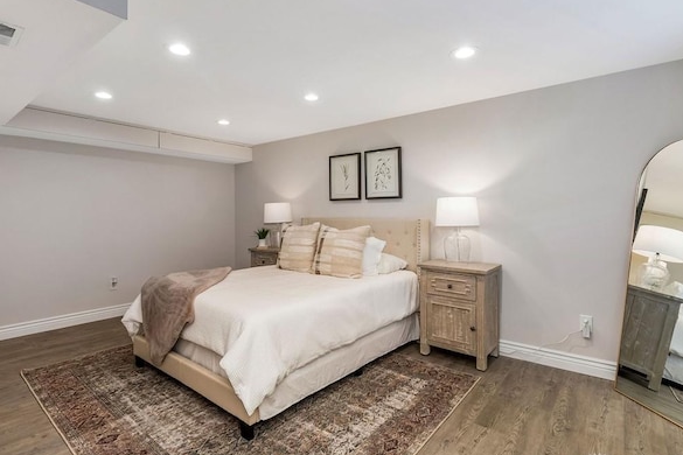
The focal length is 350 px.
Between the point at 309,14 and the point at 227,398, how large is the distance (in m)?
2.14

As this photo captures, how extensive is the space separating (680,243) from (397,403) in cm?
206

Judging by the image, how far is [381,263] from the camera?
10.9 ft

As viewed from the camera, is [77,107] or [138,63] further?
[77,107]

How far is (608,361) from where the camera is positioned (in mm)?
2643

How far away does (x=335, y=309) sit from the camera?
7.96 ft

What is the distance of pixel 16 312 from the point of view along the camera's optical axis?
3601 mm

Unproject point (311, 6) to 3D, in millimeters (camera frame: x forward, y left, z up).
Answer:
(1760, 150, 1085)

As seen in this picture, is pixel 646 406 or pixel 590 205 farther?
pixel 590 205

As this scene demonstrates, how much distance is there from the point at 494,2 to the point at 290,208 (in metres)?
3.31

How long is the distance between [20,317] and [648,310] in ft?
18.3

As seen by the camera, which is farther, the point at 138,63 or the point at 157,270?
the point at 157,270

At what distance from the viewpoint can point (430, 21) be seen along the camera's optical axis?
1.91 meters

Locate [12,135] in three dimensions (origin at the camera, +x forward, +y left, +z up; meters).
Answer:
(3.54, 3.32, 0.92)

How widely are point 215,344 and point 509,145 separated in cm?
277

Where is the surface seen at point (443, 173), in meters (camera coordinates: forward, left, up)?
(3.44, -0.98, 0.52)

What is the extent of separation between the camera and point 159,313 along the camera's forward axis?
2551mm

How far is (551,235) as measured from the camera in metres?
2.86

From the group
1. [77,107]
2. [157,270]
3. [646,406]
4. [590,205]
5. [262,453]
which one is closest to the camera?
[262,453]

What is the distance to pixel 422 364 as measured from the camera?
115 inches

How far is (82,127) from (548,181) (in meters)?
4.41

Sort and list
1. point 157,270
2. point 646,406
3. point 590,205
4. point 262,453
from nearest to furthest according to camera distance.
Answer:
point 262,453 → point 646,406 → point 590,205 → point 157,270

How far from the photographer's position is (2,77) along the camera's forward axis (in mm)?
1947
